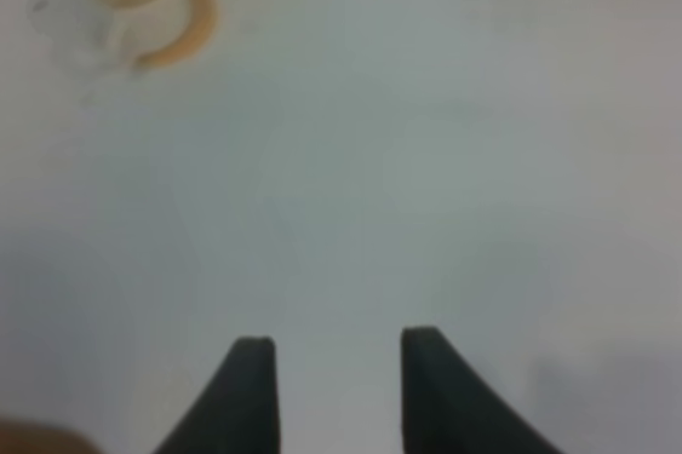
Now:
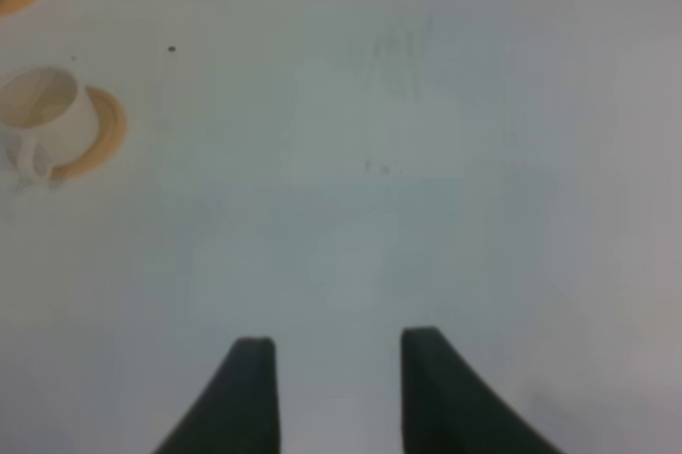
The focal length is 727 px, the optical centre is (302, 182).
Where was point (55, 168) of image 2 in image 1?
[140, 55]
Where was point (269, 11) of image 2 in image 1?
out of view
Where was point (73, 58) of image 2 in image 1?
out of view
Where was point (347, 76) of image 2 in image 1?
[455, 4]
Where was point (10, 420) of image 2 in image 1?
[66, 294]
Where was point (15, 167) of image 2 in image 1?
[103, 46]
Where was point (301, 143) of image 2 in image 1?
[393, 69]
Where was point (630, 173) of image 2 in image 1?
out of view
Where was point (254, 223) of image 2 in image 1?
[331, 144]
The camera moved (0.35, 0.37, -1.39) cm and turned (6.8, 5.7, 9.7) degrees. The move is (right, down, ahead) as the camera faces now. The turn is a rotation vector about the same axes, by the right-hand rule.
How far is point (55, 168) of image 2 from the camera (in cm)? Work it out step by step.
In image 1: (140, 55)
Lens distortion: small
Corrected for the turn = (140, 55) rotated by (-6.8, -5.7, -9.7) degrees = (52, 175)
Shift in y = 175 - 168 = 7 px, too small to triangulate
Estimated depth: about 42.0 cm
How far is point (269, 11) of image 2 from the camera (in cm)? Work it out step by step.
In image 1: out of view, so can't triangulate
Estimated depth: about 49.4 cm
